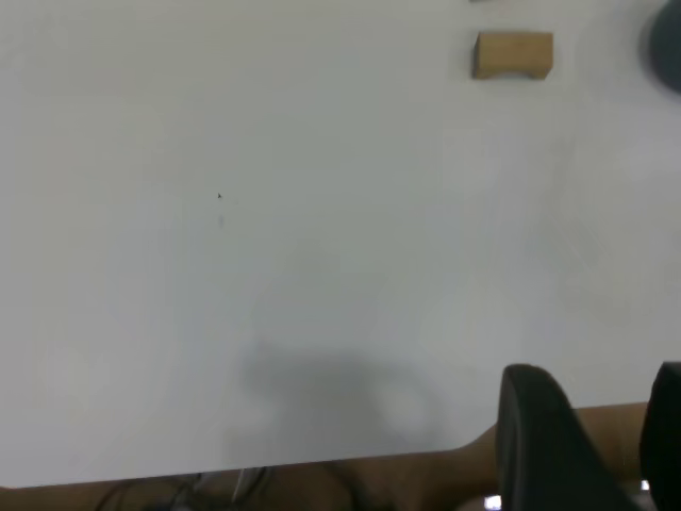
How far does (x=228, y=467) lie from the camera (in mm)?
535

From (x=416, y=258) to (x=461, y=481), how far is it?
0.606 ft

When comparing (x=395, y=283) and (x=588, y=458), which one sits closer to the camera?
(x=588, y=458)

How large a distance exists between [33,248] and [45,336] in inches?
3.05

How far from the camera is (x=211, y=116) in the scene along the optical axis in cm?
57.8

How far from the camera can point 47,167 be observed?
1.896ft

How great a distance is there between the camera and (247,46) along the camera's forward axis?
585mm

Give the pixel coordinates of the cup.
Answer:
[670, 49]

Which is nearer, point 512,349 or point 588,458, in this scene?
point 588,458

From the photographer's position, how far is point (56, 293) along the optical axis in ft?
1.84

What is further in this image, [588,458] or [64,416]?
[64,416]

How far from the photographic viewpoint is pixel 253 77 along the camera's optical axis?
581 mm

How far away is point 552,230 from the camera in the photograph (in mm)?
553

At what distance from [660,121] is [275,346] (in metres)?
0.38

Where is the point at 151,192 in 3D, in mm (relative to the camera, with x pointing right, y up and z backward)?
(-171, 62, -571)

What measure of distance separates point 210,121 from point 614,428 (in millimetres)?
513

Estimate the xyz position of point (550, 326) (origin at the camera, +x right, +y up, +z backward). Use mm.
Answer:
(168, -52, -542)

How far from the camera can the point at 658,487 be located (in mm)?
109
